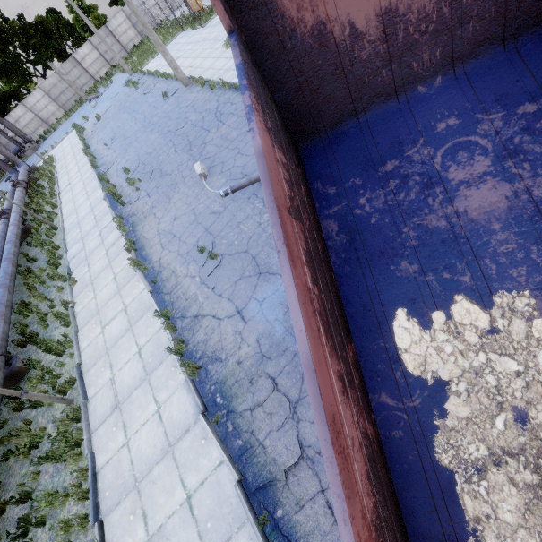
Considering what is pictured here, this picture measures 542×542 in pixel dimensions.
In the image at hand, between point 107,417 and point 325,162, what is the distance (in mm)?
8028

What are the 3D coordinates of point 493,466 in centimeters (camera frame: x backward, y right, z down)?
(-219, 171, 150)

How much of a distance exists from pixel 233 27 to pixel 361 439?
333 cm

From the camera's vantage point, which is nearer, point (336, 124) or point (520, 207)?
point (520, 207)

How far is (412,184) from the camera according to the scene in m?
2.84

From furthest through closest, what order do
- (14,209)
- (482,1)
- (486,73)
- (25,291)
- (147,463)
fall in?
(14,209), (25,291), (147,463), (486,73), (482,1)

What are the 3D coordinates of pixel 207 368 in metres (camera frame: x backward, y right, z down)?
(-6.68, -1.46, 2.25)

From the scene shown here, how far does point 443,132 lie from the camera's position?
279cm

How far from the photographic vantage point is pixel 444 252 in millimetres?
2607

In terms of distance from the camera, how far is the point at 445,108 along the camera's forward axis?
111 inches

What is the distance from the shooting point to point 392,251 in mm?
2807

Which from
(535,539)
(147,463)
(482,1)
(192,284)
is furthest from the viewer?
(192,284)

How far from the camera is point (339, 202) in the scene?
3.14 m

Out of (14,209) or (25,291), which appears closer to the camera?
(25,291)

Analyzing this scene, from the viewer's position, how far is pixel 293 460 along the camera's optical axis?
479cm

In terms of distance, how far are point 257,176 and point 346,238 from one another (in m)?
6.77

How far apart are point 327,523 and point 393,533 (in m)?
2.92

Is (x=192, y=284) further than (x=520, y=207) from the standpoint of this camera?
Yes

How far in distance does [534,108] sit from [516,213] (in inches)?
38.9

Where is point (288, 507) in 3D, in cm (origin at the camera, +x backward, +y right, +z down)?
(-458, 27, 373)

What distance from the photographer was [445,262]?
8.50 ft

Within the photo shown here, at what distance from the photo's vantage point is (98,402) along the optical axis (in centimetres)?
783

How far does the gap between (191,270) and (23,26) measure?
46.1m
